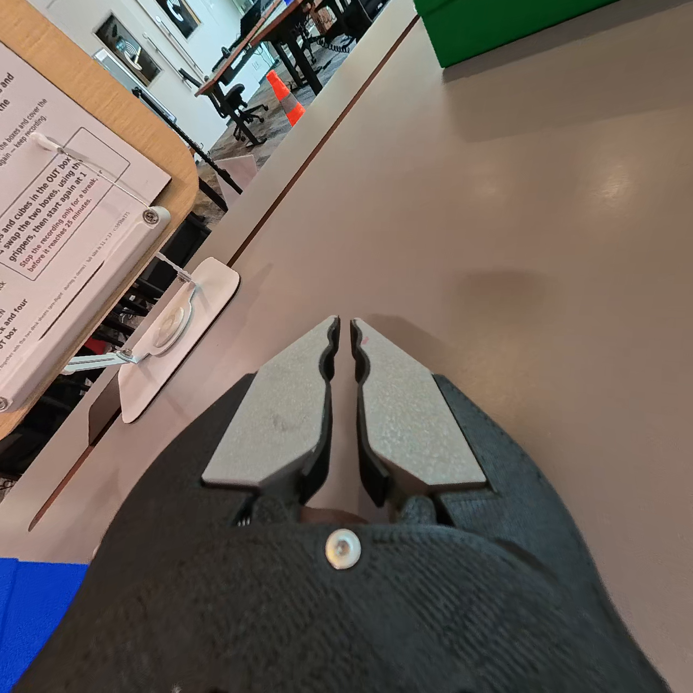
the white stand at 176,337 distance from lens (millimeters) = 370
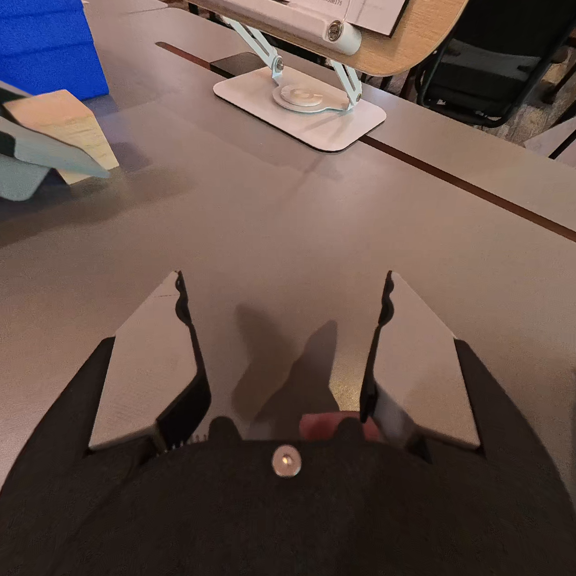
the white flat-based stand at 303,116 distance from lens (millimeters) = 347
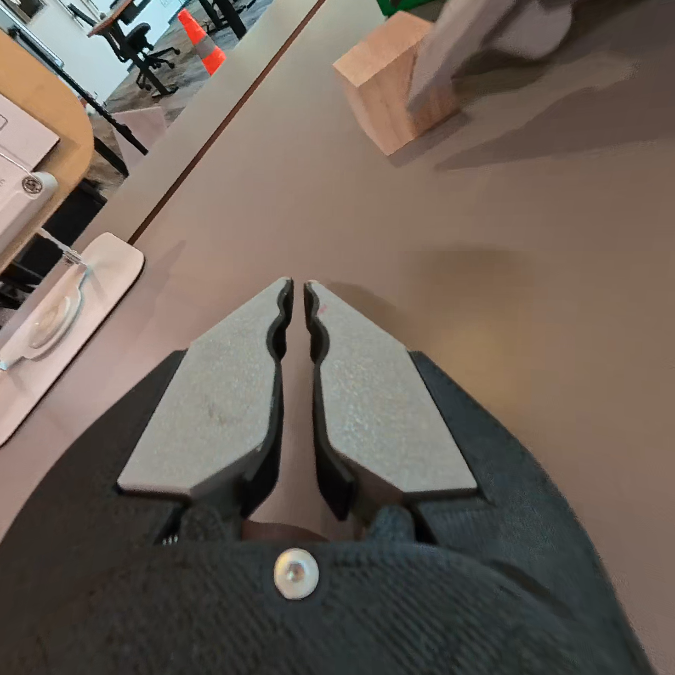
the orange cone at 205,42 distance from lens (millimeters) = 1443
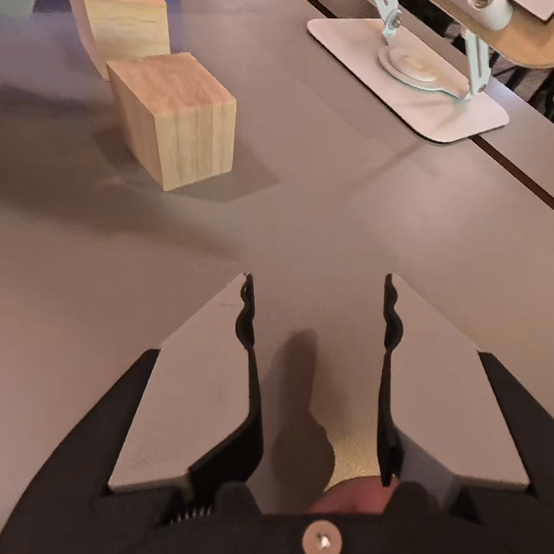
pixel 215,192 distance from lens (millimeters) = 241
